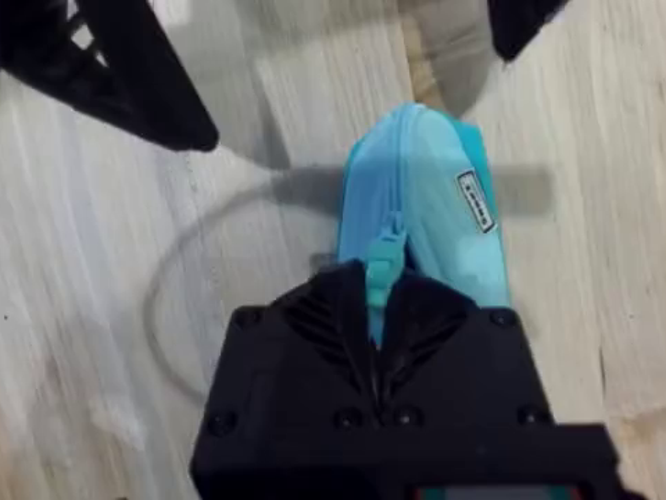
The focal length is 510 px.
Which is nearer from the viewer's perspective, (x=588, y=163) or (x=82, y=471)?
(x=588, y=163)

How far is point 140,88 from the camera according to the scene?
14.9 centimetres

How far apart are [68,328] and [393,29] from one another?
267 mm

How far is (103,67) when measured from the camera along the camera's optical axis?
0.15 m

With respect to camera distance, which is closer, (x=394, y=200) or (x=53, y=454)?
(x=394, y=200)

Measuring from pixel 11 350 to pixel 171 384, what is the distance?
0.326ft

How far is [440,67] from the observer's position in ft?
0.95

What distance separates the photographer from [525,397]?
4.38 inches

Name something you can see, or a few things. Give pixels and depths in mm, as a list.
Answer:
- soft light-blue cloth bag (423, 209): 221 mm

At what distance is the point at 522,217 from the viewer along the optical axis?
0.30 m

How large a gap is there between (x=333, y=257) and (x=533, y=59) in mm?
166

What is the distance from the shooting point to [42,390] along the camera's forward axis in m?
0.33

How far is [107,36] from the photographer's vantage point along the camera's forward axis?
0.14 m

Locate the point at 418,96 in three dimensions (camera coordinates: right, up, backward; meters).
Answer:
(0.050, 0.090, -0.294)

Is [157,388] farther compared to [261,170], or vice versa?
[157,388]

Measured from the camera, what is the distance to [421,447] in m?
0.10

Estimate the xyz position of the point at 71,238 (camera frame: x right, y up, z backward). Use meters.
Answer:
(-0.157, 0.007, -0.318)

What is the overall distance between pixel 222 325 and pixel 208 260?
0.04m
